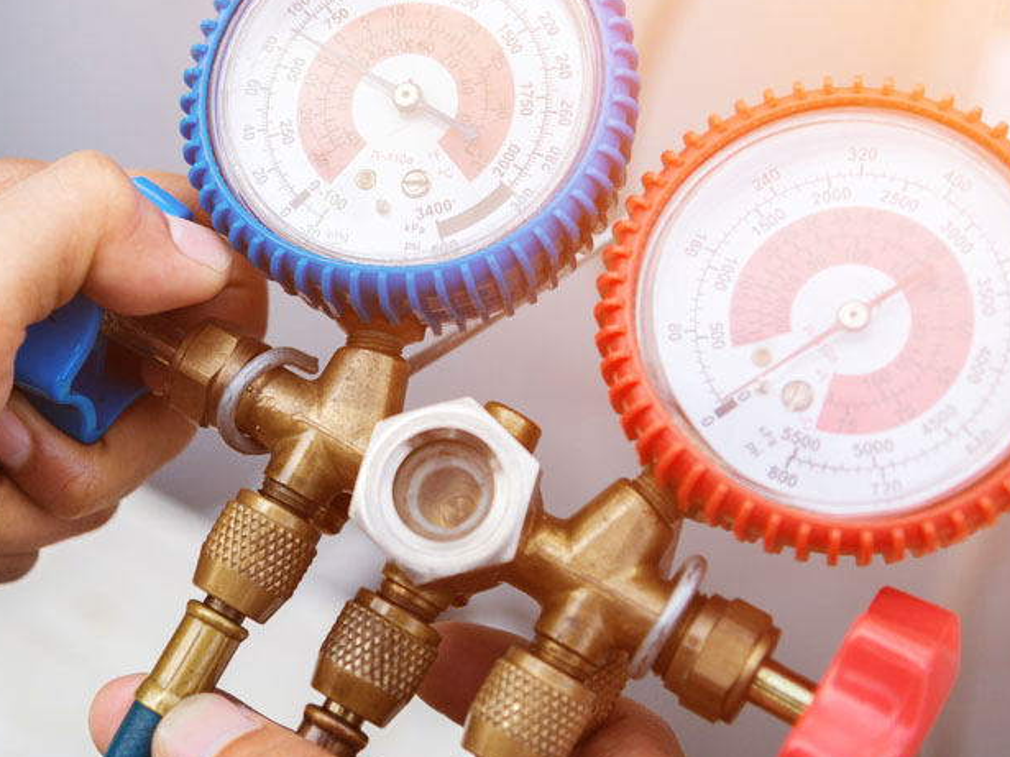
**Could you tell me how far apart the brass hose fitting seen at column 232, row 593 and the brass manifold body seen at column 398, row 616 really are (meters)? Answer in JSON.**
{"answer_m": 0.026}

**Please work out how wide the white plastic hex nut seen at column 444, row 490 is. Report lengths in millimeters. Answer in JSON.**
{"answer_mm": 28}

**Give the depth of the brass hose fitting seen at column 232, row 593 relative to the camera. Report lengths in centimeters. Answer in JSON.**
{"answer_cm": 32.0}

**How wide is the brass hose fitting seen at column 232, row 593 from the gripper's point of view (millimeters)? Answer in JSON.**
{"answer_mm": 13}

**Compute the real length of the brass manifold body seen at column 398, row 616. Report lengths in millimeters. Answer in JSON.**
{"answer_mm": 118}

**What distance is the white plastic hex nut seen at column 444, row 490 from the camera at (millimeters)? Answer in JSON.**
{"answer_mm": 313}

